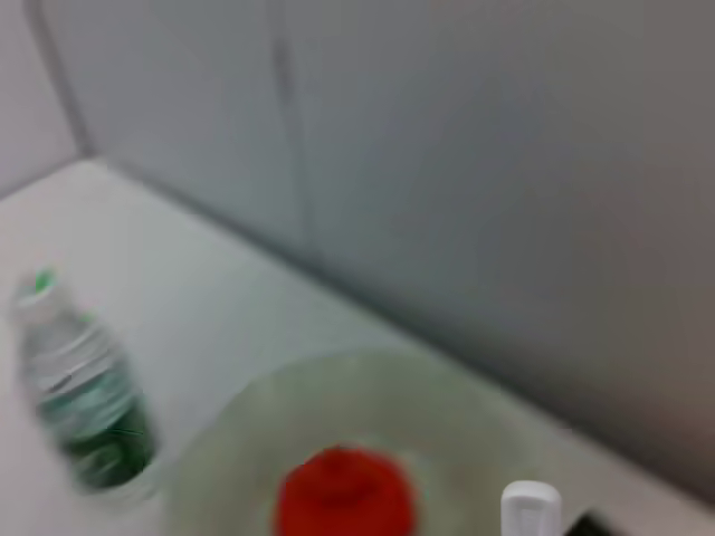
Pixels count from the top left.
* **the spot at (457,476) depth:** 44.1 cm
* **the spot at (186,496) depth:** 40.3 cm
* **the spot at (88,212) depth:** 74.7 cm
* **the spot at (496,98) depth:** 40.8 cm
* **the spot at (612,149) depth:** 37.5 cm
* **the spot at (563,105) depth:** 38.0 cm
